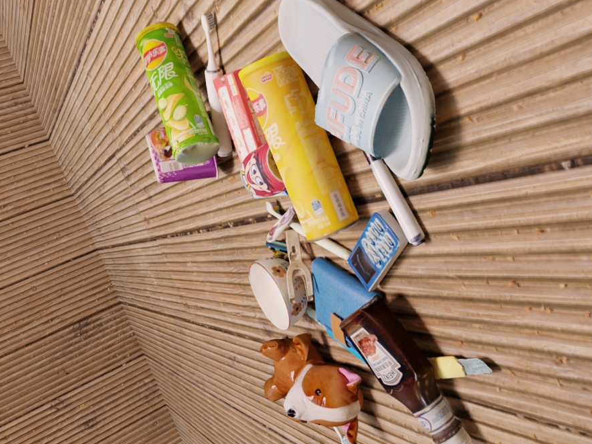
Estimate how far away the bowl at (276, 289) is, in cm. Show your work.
Opposite edges: (277, 258), (278, 328)
True size across the line of sight ≈ 10.7 cm
Apparent size = √((278 - 277)² + (328 - 258)²) = 70 px
Focal length ≈ 620 px
Depth = focal length · true size / apparent size = 620 · 10.7 / 70 = 94.8 cm
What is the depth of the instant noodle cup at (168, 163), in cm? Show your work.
Opposite edges: (151, 159), (215, 159)
True size across the line of sight ≈ 10.5 cm
Apparent size = 215 - 151 = 64 px
Depth = focal length · true size / apparent size = 620 · 10.5 / 64 = 101.7 cm
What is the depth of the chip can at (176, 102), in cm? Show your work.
Opposite edges: (154, 23), (200, 163)
True size across the line of sight ≈ 22.3 cm
Apparent size = √((200 - 154)² + (163 - 23)²) = 147 px
Depth = focal length · true size / apparent size = 620 · 22.3 / 147 = 94.1 cm
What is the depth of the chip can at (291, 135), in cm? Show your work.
Opposite edges: (263, 57), (336, 232)
True size across the line of sight ≈ 21.9 cm
Apparent size = √((336 - 263)² + (232 - 57)²) = 190 px
Depth = focal length · true size / apparent size = 620 · 21.9 / 190 = 71.5 cm
